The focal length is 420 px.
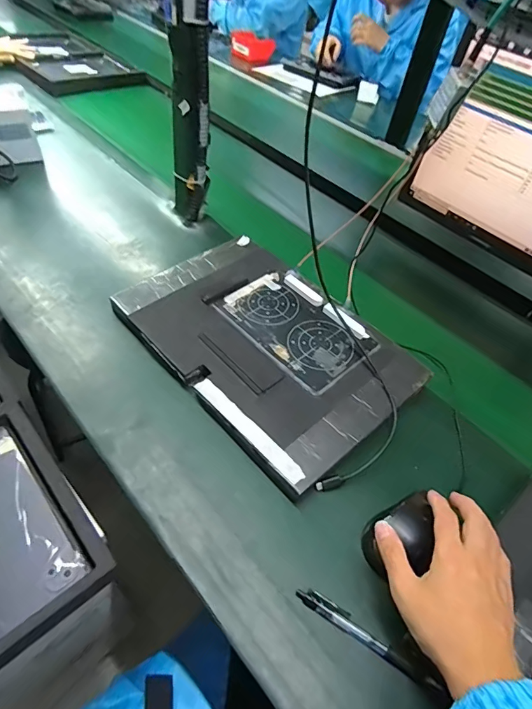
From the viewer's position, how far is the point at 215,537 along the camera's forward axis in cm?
43.7

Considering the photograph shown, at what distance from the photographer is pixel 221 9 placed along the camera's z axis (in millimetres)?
1588

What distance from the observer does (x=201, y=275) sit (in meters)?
0.651

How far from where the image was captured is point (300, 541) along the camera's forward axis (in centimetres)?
44.1

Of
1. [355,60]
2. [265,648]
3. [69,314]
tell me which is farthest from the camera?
[355,60]

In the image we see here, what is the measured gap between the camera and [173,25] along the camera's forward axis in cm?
56.8

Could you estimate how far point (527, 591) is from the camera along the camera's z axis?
0.417m

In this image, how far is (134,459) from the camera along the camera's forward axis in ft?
1.588

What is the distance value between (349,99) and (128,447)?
1328 mm

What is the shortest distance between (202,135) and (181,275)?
0.230 meters

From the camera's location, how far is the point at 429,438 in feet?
1.767

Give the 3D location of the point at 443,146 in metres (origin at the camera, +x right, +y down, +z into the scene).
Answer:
(0.306, -0.359, 0.732)

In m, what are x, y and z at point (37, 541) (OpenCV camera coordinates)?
(-0.269, 0.220, 0.500)

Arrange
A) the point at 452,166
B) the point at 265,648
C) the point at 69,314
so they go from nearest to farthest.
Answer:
the point at 265,648 < the point at 69,314 < the point at 452,166

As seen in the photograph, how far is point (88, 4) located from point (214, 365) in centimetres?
181.1

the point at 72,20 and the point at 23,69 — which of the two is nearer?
the point at 23,69

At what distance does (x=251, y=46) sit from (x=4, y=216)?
1.146 m

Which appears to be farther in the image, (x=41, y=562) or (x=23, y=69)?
(x=23, y=69)

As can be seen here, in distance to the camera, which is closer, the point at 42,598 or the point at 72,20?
the point at 42,598

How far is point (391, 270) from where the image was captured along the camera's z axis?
3.141 ft

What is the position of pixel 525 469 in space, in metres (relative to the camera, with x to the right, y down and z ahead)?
(0.309, 0.137, 0.506)

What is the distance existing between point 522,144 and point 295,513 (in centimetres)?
63.5

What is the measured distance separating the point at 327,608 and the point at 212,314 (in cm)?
38.0
